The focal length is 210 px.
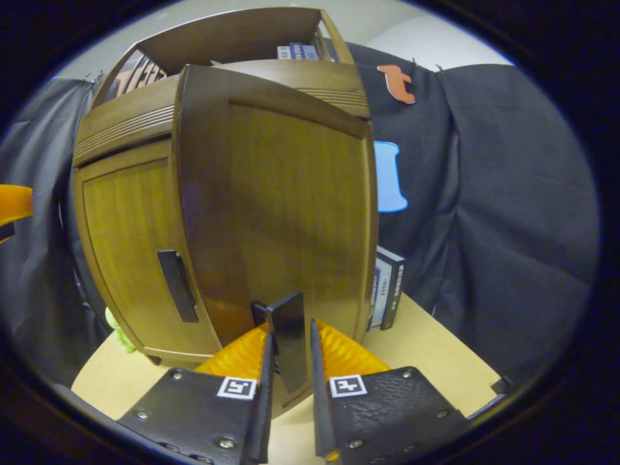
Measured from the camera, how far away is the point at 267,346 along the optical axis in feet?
0.315

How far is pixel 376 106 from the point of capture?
0.590 meters

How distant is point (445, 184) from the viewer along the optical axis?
2.049 ft

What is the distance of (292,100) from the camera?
4.55 inches

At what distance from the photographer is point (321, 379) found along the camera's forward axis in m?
0.066

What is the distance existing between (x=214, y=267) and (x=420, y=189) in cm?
73.0

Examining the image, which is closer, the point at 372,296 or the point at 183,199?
the point at 183,199

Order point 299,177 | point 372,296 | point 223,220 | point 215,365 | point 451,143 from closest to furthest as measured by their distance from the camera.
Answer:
point 215,365, point 223,220, point 299,177, point 372,296, point 451,143

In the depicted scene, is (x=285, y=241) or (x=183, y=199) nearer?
(x=183, y=199)

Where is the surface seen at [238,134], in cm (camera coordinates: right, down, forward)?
(-4.0, -6.6, 10.4)

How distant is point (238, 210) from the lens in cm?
11.1

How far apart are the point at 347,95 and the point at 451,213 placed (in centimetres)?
70.4

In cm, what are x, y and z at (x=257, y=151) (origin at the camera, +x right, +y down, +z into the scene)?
(-3.1, -5.6, 11.3)

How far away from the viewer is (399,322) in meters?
0.319

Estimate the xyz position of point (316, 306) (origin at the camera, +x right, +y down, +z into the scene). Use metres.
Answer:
(0.006, 0.069, 0.160)

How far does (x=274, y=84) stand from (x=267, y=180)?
0.264 feet

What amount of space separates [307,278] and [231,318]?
64 millimetres

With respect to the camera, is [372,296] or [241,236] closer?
[241,236]

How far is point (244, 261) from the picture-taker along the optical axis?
0.115m

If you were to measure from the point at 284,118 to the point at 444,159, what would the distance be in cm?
72.9

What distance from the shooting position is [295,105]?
0.387 ft

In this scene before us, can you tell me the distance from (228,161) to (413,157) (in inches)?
27.85

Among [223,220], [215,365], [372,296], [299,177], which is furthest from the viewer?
[372,296]
